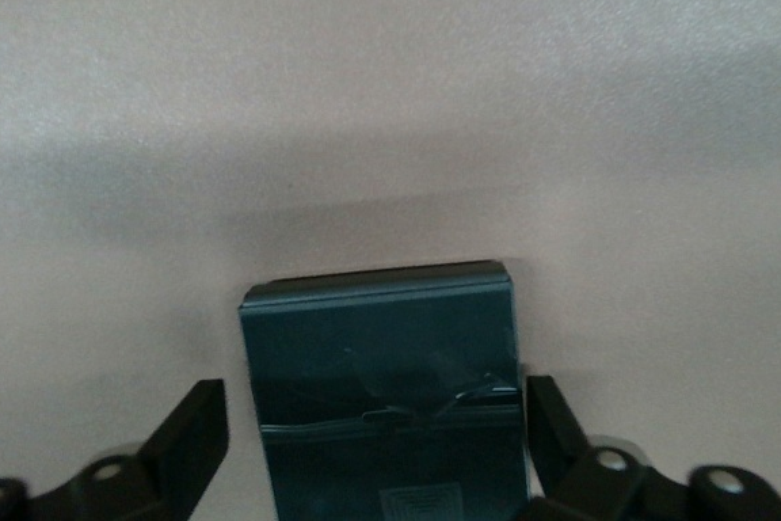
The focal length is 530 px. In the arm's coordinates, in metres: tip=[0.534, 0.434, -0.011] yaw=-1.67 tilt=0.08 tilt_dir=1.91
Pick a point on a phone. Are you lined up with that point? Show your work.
Phone: pixel (381, 392)
Where the gripper would land: (376, 388)
Error right in the picture ≈ 0.005 m
Error up in the picture ≈ 0.014 m
Picture right, in the arm's axes = (cos(yaw), sin(yaw)) = (cos(-1.67), sin(-1.67)) = (-0.099, -0.995)
Picture up, in the arm's axes = (-sin(yaw), cos(yaw)) = (0.995, -0.099)
Move = error right × picture right + error up × picture up = 0.005 × (-0.099, -0.995) + 0.014 × (0.995, -0.099) = (0.013, -0.006) m
New position = tip + move = (0.534, 0.434) + (0.013, -0.006) = (0.547, 0.428) m
Distance to move = √(0.013² + (-0.006)²) = 0.014 m
Lined up (within 0.02 m)? 0.014 < 0.02, so yes
